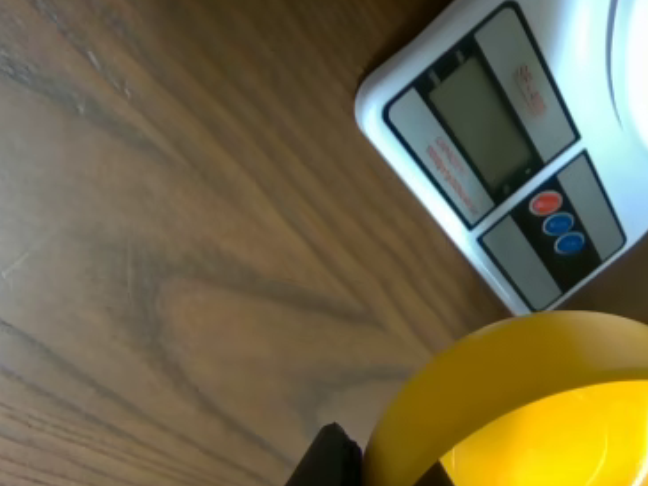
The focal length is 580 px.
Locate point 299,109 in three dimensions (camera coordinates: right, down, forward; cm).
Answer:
(-0.8, -4.3, 18.9)

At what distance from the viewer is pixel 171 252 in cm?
19.5

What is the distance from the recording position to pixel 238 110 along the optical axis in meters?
0.18

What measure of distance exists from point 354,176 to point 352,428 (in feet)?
0.42

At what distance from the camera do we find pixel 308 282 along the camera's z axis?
8.77 inches

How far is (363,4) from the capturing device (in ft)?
0.59

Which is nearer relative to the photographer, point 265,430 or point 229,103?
point 229,103

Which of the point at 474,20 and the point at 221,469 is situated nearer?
the point at 474,20

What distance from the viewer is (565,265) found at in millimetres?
252

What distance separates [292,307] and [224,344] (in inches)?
1.13

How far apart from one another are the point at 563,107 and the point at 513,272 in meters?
0.07

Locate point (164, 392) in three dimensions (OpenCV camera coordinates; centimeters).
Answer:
(-5.9, 5.6, 21.9)

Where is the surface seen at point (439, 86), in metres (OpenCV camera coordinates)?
(0.037, -0.051, 0.185)

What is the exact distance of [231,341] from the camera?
8.70 inches

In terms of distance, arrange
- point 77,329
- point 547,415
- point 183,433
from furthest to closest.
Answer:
point 183,433 → point 77,329 → point 547,415

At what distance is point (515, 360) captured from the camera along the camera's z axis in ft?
0.24

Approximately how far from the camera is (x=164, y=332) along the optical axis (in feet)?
0.68

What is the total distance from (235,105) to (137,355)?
0.09m

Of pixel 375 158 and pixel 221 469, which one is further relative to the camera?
pixel 221 469

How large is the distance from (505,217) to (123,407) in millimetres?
161

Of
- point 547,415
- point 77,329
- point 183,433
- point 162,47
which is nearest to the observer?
point 547,415

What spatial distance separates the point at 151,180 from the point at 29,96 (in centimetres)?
3.9

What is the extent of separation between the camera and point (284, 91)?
184 millimetres
